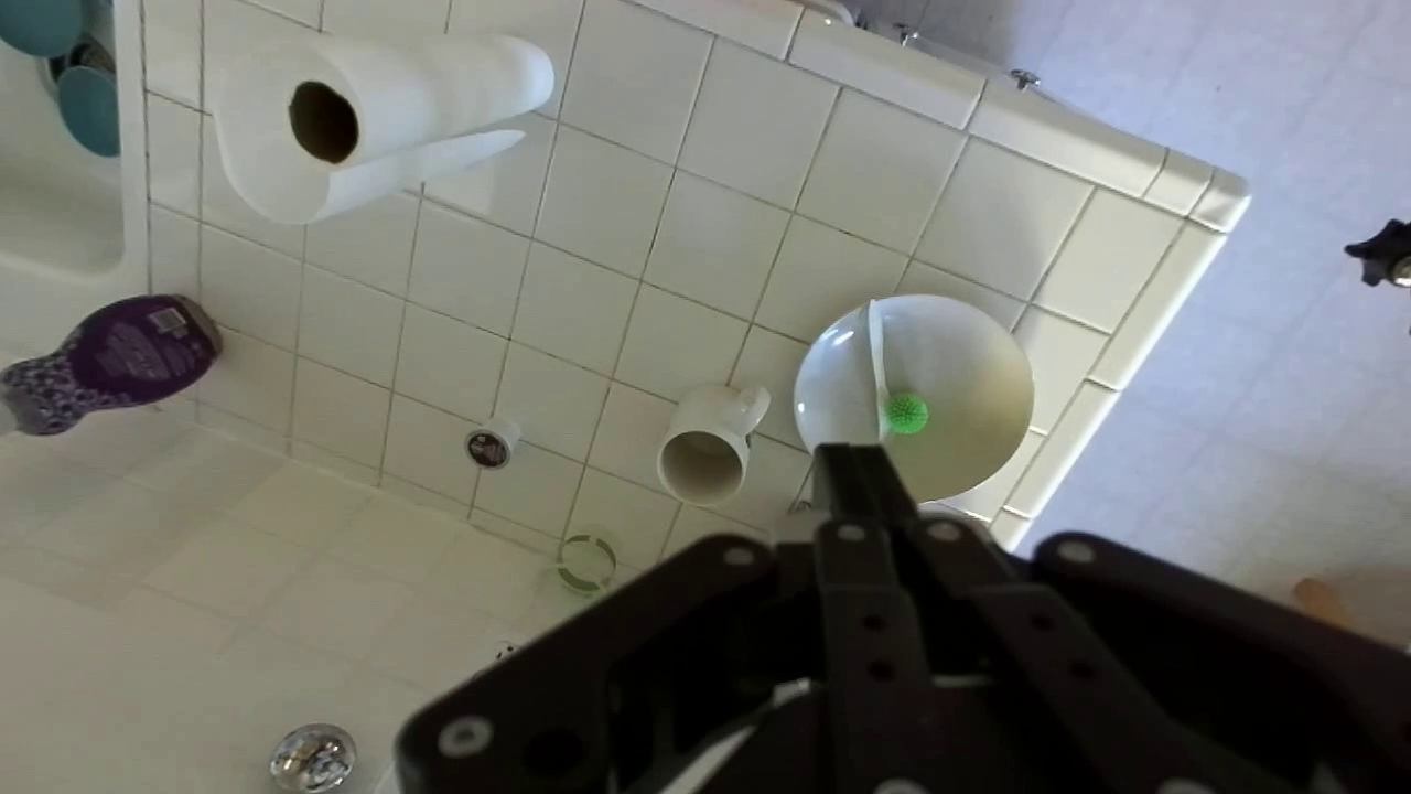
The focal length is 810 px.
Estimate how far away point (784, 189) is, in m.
0.70
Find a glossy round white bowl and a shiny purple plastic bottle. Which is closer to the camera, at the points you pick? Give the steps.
Glossy round white bowl: pixel (975, 353), depth ≈ 72.5 cm
Shiny purple plastic bottle: pixel (149, 351), depth ≈ 80.3 cm
Depths: 72.5 < 80.3
Closer to the camera: glossy round white bowl
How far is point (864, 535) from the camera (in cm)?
12.8
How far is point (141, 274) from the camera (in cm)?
86.8
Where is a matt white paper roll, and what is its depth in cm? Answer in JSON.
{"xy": [451, 83], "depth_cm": 53.4}
